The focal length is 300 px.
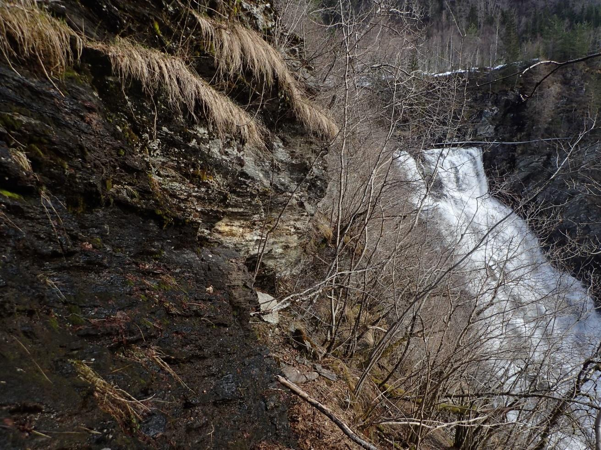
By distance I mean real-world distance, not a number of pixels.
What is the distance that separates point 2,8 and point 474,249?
11.1 ft

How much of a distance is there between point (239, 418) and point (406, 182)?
3.40 metres

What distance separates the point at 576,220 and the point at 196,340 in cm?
2294

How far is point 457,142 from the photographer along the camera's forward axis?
146 inches

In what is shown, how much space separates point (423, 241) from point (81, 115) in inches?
138

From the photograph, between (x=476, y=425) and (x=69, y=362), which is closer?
(x=69, y=362)

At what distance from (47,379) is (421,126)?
4422mm

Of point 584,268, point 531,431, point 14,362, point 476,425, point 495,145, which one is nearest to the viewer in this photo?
point 14,362

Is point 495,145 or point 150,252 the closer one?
point 150,252

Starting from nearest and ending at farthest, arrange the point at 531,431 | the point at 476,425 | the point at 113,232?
the point at 113,232 < the point at 476,425 < the point at 531,431

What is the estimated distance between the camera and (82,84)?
214 cm

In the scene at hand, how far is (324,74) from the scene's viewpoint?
5332 millimetres

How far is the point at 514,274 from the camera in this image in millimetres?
4500

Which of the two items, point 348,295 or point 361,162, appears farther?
point 361,162

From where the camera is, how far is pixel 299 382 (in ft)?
9.15

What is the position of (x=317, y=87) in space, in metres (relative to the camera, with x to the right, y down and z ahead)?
(0.24, -2.02, 4.41)

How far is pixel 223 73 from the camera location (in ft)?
10.4

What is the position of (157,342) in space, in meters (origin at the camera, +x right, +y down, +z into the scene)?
(-0.91, 0.75, 1.92)

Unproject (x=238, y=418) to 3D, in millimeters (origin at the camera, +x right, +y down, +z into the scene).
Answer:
(-411, 1277, 1986)

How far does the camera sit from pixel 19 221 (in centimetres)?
159

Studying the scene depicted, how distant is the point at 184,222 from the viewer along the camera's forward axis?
278 cm

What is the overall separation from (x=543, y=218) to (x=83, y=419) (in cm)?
544

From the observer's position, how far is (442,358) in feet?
11.9
